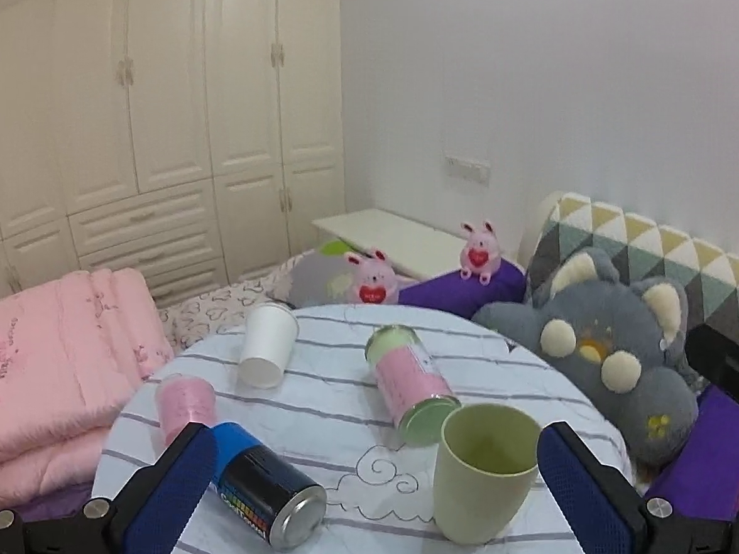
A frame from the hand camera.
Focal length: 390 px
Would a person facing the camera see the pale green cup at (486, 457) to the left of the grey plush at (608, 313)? No
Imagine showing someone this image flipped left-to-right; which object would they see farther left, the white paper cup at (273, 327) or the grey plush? The grey plush
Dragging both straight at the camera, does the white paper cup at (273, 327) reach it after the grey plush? No
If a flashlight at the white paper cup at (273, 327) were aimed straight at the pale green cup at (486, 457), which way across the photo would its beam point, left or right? Right
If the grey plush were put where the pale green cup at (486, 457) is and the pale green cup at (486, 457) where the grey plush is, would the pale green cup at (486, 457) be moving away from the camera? Yes
